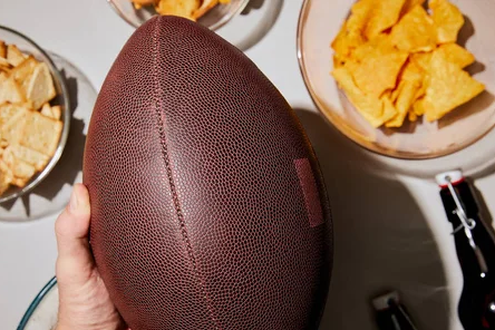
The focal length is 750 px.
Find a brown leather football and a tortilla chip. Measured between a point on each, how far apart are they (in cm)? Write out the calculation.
Brown leather football: at (207, 214), depth: about 48.0 cm
Tortilla chip: at (447, 88), depth: about 62.0 cm
Offset across the image: about 22.3 cm
Depth offset = 62.0 - 48.0 = 14.0 cm
Straight-line distance = sqrt(offset across the image^2 + depth offset^2) = sqrt(22.3^2 + 14.0^2) = 26.3 cm
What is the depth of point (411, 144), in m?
0.65
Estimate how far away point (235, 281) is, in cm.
48.5
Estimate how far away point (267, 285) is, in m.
0.49
